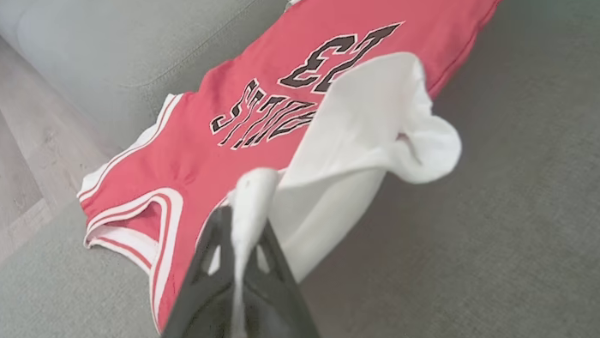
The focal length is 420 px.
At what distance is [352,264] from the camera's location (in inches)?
9.46

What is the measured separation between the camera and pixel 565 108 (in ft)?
0.88

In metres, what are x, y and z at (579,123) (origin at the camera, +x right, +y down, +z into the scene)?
(0.156, -0.025, 0.259)

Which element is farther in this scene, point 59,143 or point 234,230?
point 59,143

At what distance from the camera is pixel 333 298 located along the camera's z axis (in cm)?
23.1

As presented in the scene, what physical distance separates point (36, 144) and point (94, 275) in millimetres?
1356

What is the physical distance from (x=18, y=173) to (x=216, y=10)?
3.452 feet

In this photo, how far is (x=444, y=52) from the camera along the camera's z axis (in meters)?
0.27

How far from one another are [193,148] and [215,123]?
0.03 metres

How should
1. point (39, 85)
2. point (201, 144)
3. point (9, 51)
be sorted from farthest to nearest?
point (9, 51) > point (39, 85) > point (201, 144)

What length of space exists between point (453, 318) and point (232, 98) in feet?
0.89

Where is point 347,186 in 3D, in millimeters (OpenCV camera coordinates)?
(12, 5, 114)

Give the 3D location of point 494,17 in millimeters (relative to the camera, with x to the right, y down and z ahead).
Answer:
(144, -114, 340)

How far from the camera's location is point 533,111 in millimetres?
273

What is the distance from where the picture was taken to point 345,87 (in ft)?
0.45

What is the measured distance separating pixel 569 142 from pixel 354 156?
0.19 m

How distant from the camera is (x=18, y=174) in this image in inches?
50.47

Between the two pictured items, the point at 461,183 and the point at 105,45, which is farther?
the point at 105,45

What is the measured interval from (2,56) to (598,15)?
309.3 centimetres

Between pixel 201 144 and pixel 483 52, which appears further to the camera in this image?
pixel 201 144

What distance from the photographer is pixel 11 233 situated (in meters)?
1.05

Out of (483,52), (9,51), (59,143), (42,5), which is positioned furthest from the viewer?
(9,51)

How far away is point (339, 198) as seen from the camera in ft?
0.37
